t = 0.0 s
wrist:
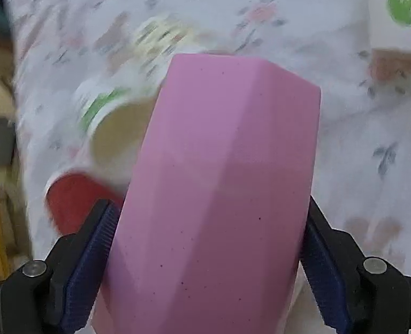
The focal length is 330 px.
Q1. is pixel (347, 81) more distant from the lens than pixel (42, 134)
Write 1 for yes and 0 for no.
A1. 0

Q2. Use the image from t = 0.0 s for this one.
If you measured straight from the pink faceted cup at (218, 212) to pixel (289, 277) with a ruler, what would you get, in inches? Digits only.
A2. 1.2

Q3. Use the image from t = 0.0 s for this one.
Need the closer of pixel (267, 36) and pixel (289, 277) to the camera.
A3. pixel (289, 277)

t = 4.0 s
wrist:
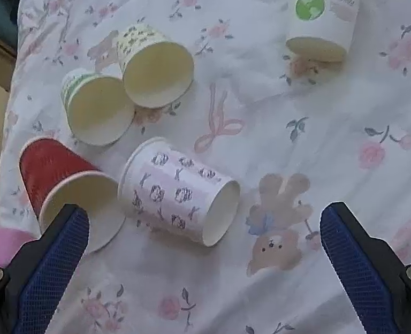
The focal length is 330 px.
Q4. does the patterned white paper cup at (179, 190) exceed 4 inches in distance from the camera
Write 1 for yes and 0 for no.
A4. 1

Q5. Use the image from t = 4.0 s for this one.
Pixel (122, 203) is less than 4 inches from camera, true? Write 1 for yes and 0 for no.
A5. 0

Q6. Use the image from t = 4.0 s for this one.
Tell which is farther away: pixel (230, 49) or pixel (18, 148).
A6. pixel (18, 148)

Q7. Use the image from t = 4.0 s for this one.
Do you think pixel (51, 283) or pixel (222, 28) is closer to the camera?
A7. pixel (51, 283)

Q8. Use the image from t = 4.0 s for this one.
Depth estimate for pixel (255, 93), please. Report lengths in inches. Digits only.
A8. 11.0

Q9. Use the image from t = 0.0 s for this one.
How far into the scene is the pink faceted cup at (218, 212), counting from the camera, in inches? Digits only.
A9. 3.5

